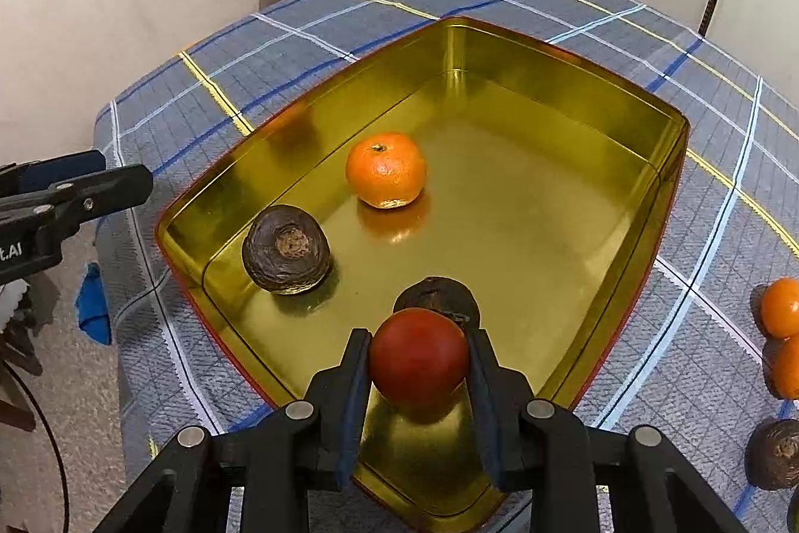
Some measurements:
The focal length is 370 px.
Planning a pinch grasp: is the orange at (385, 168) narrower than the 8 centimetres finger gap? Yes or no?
Yes
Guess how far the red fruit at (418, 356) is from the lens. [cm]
10 centimetres
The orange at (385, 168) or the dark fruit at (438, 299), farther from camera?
The orange
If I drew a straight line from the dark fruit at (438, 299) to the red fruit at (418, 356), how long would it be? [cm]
4 centimetres
